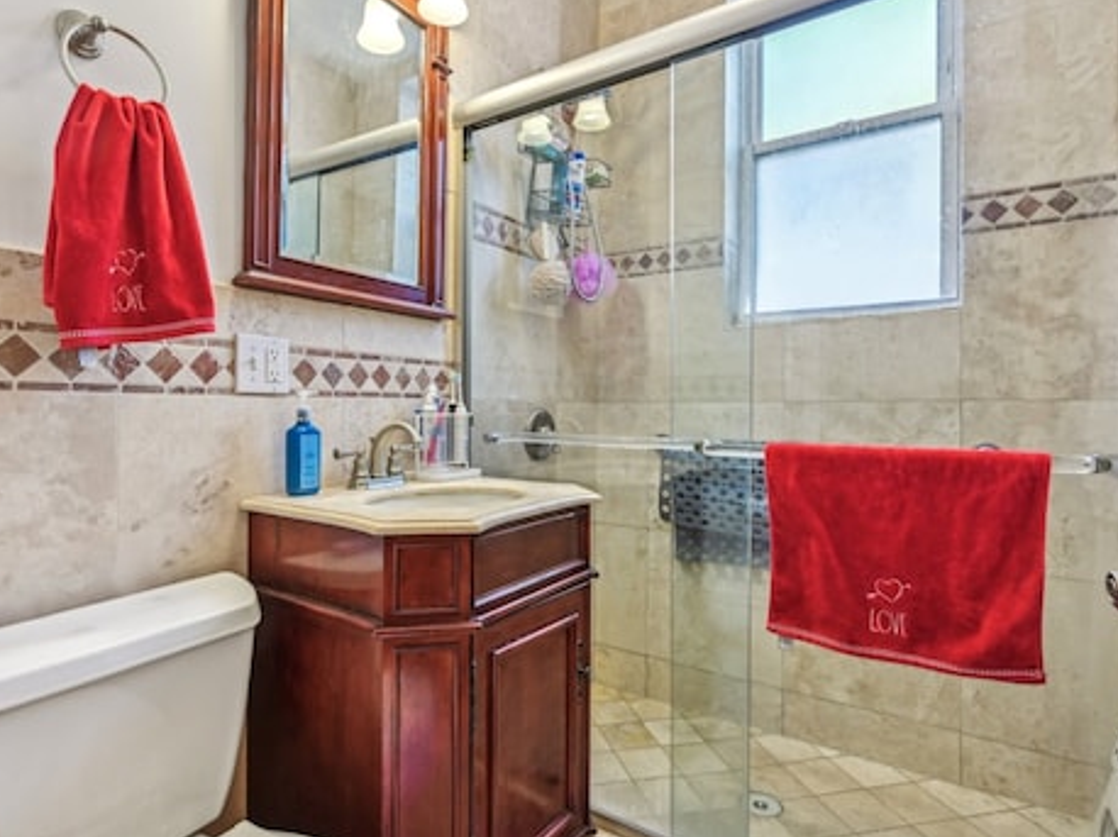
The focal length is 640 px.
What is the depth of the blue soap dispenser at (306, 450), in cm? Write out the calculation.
Edges: (303, 390), (303, 496)
Actual span ≈ 21.7 cm
Apparent span = 496 − 390 = 106 px
Depth = focal length × actual span ÷ apparent span = 640 × 21.7 ÷ 106 = 131.0 cm
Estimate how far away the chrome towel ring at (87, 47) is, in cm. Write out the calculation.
Edges: (56, 47), (165, 70)
Actual span ≈ 17.9 cm
Apparent span = √((165 − 56)² + (70 − 47)²) = 111 px
Depth = focal length × actual span ÷ apparent span = 640 × 17.9 ÷ 111 = 103.2 cm
